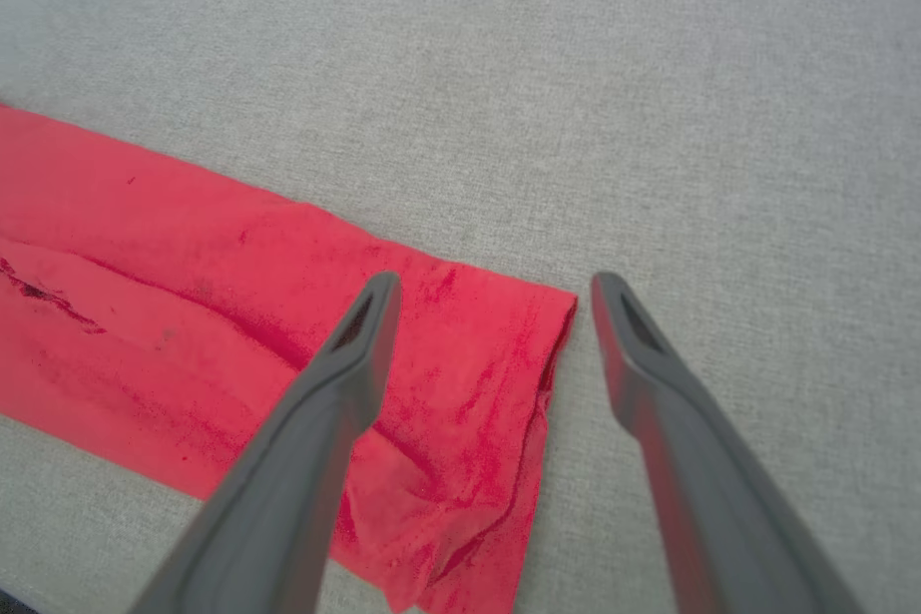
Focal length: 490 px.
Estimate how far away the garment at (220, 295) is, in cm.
21.5
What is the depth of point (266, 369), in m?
0.194
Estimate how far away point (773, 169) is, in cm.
22.0
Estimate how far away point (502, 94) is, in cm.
25.8
